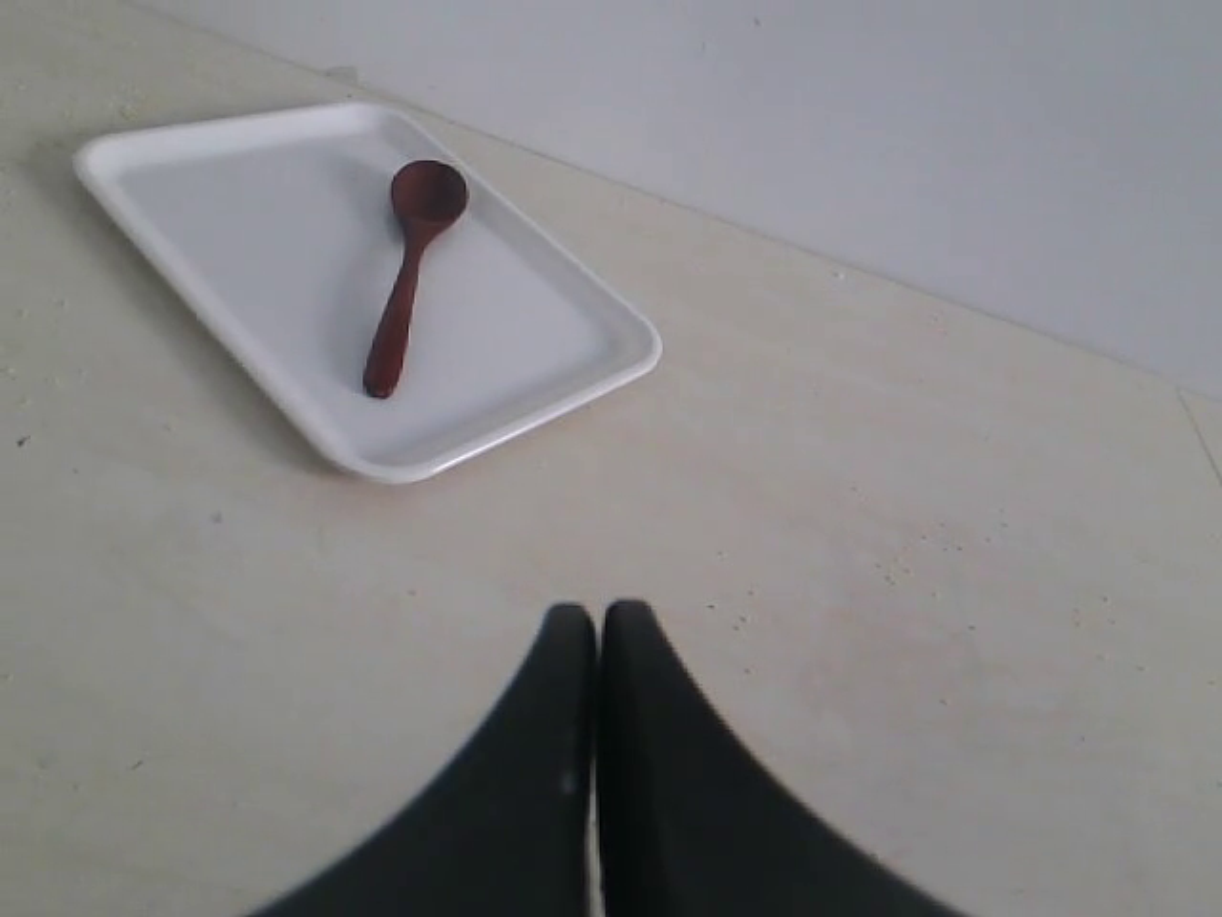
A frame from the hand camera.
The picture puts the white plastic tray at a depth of 18.7 in.
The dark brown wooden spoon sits 20.8 in from the camera.
